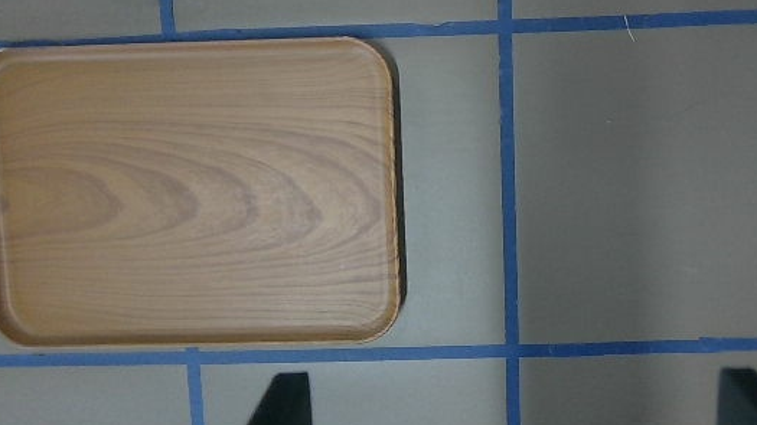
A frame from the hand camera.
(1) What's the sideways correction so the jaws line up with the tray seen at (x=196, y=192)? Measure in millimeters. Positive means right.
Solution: -207
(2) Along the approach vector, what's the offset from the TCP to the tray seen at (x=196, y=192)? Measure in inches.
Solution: 13.2
